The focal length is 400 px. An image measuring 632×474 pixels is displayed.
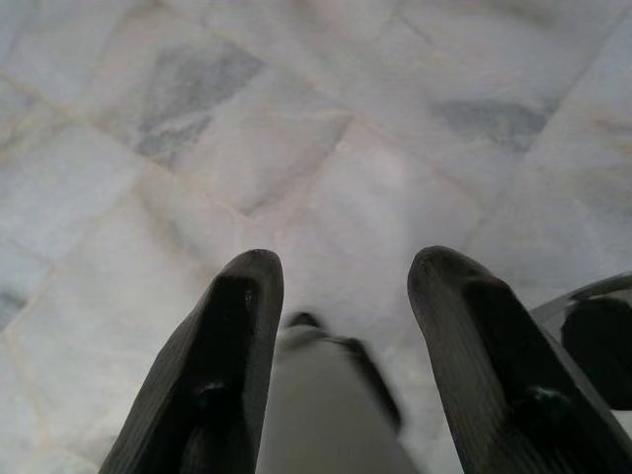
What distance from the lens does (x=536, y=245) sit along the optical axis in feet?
2.22

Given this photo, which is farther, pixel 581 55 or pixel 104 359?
pixel 581 55

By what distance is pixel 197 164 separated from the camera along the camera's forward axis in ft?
2.24

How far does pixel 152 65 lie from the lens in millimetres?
705

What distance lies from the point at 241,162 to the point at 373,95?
25.6cm

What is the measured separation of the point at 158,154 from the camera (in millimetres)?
685

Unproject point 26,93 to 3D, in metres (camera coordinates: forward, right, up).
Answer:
(0.704, -0.518, 0.250)

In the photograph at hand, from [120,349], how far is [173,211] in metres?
0.24

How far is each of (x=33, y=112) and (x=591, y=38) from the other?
106.3cm

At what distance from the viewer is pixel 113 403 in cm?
64.9

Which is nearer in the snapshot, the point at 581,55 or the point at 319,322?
the point at 319,322

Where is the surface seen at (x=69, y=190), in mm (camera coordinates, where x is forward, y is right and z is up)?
(680, -427, 77)

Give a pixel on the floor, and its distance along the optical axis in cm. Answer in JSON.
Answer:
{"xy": [326, 118], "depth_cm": 68.9}

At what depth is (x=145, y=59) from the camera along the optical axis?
707 mm

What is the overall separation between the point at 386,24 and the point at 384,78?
105 millimetres

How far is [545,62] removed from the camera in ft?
2.50

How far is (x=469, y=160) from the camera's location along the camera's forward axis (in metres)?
0.69
